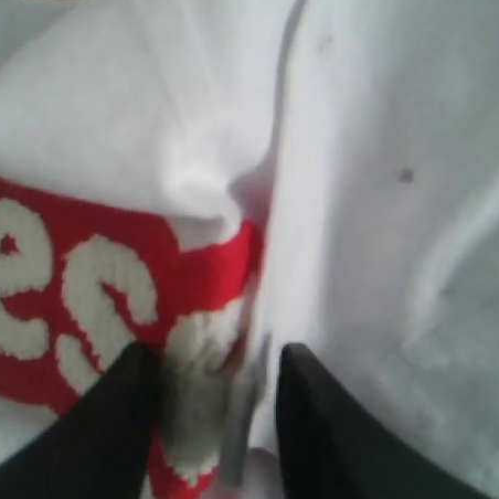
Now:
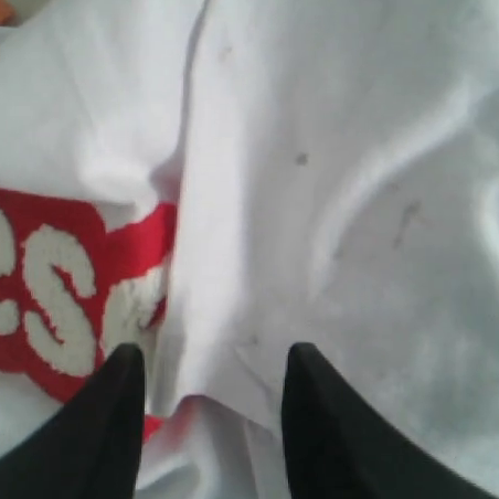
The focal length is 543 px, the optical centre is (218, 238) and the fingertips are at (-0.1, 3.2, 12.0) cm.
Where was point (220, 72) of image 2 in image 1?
[317, 66]
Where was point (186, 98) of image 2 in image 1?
[279, 96]
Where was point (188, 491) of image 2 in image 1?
out of view
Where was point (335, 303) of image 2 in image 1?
[440, 350]
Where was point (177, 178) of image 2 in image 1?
[265, 190]
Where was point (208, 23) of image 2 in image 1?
[310, 7]
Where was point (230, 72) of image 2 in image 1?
[328, 66]
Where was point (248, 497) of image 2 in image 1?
out of view
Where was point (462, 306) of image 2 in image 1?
out of view
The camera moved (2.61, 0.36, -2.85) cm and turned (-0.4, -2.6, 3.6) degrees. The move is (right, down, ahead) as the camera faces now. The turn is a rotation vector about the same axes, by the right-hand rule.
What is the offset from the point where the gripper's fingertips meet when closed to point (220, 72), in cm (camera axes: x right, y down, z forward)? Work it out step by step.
Same point in image 1: (317, 66)
Lens distortion: small
With the camera's turn undone = (317, 66) rotated by (0.4, 2.6, -3.6) degrees = (332, 54)
Shift in x = 332 - 220 = 112 px
Pixels from centre = 332 - 218 = 114 px
Depth = (focal length · move right - pixels from centre · move ahead) / shift = (543 · 2.61 - 114 · (-2.85)) / 112 = (1417.23 - (-324.9)) / 112 = 1742.13 / 112 = 15.6 cm
Right of the camera = (x - centre x) · depth / focal length = (220 - 218) · 15.6 / 543 = 0.1 cm
Down from the camera = (y - centre y) · depth / focal length = (72 - 238) · 15.6 / 543 = -4.8 cm
From the fingertips = (right, down, depth) - fingertips = (0.1, -4.8, 15.6) - (-0.1, 3.2, 12.0) = (0.2, -8.0, 3.6) cm
Between the fingers? no
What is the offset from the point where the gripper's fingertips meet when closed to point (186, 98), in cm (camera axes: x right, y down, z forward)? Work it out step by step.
Same point in image 1: (279, 96)
Lens distortion: small
With the camera's turn undone = (279, 96) rotated by (0.4, 2.6, -3.6) degrees = (295, 87)
Shift in x = 295 - 186 = 109 px
Pixels from centre = 295 - 218 = 77 px
Depth = (focal length · move right - pixels from centre · move ahead) / shift = (543 · 2.61 - 77 · (-2.85)) / 109 = (1417.23 - (-219.45)) / 109 = 1636.68 / 109 = 15.0 cm
Right of the camera = (x - centre x) · depth / focal length = (186 - 218) · 15.0 / 543 = -0.9 cm
Down from the camera = (y - centre y) · depth / focal length = (98 - 238) · 15.0 / 543 = -3.9 cm
From the fingertips = (right, down, depth) - fingertips = (-0.9, -3.9, 15.0) - (-0.1, 3.2, 12.0) = (-0.8, -7.1, 3.0) cm
Between the fingers? no
